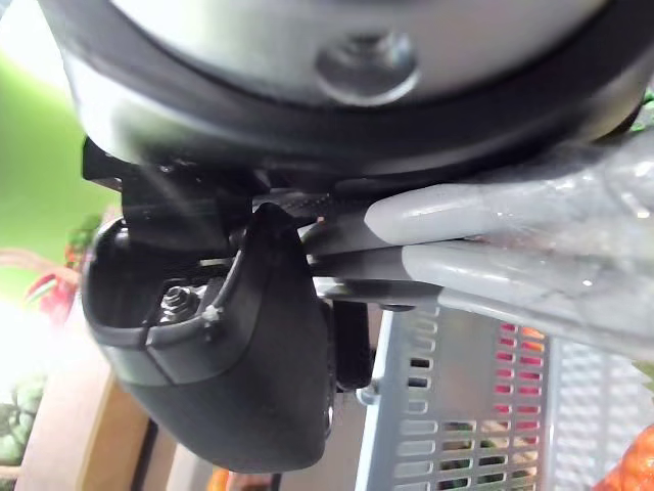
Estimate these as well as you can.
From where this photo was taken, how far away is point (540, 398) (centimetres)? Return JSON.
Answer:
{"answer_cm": 25.1}
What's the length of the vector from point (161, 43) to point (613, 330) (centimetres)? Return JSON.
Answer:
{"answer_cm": 8.4}
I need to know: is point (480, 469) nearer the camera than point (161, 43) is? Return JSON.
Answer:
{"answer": false}
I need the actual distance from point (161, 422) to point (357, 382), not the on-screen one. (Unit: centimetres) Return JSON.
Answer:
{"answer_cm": 6.6}
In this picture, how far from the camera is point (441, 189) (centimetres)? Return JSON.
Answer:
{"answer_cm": 6.1}
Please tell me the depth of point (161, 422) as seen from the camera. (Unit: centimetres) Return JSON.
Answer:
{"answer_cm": 6.2}
